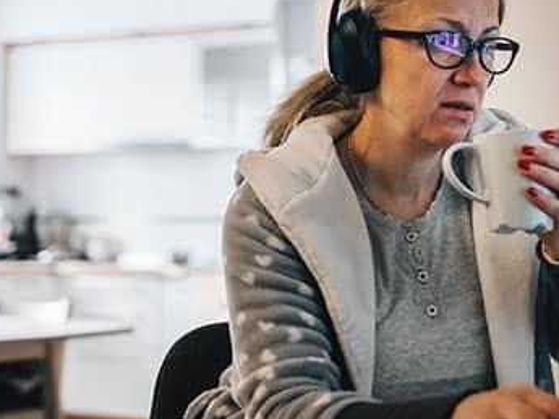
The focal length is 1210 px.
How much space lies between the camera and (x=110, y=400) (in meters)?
6.30

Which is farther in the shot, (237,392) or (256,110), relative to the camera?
(256,110)

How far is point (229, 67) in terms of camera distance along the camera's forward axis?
6.66 m

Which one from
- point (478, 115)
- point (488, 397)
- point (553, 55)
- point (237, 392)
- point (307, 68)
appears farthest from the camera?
point (307, 68)

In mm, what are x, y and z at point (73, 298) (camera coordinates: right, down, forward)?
(-1076, 466, 6446)

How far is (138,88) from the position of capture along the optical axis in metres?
6.87

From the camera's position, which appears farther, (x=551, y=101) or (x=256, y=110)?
(x=256, y=110)

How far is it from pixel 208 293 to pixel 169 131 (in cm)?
115

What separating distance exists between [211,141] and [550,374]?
5204 mm

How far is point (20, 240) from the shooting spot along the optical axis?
698 centimetres

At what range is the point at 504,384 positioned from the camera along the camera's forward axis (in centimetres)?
138

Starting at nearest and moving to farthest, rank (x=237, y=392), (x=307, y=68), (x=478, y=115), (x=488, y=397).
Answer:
(x=488, y=397), (x=237, y=392), (x=478, y=115), (x=307, y=68)

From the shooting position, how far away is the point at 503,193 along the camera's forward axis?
1.20m

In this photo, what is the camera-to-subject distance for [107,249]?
713 centimetres

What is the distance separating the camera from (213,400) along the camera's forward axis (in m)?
1.43

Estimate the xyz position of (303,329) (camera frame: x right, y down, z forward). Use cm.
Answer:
(3, 12, 126)

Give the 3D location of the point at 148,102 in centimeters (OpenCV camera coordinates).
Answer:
(-73, -60, 684)

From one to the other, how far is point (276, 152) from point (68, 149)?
19.3 ft

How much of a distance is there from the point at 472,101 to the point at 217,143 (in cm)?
528

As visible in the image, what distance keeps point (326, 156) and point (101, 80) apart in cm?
573

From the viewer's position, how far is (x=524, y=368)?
4.61ft

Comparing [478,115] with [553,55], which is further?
[553,55]

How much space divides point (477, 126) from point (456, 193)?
96mm
